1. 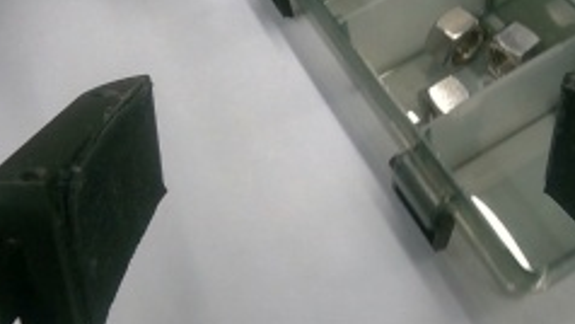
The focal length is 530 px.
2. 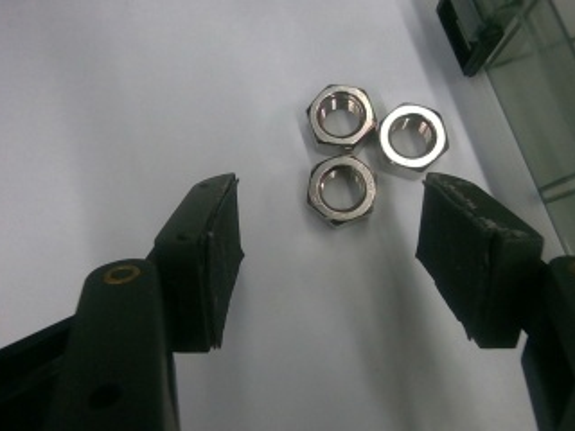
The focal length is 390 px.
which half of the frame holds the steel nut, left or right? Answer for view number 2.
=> Right.
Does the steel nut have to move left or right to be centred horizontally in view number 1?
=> Left.
